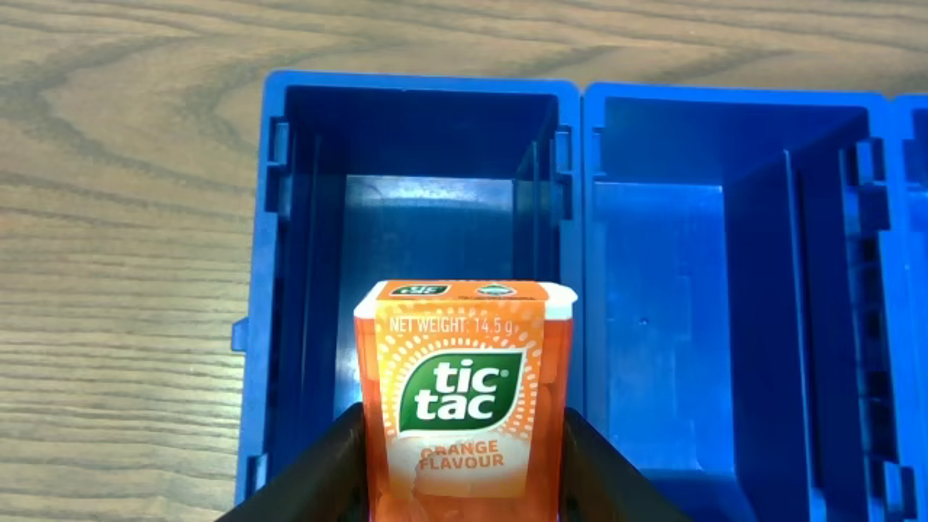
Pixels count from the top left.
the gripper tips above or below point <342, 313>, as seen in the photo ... below
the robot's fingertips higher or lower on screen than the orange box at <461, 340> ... lower
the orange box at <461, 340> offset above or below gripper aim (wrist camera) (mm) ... up 29
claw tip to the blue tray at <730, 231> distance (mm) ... 185
